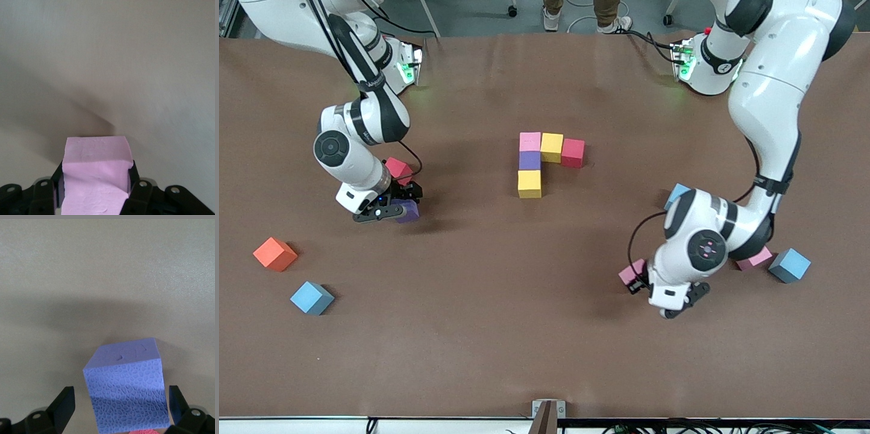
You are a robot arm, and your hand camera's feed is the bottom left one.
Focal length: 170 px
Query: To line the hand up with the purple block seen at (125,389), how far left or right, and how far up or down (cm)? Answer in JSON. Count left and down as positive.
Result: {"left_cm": -0.5, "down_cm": -1.7}
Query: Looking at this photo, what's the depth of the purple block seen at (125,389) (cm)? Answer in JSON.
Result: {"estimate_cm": 13.0}
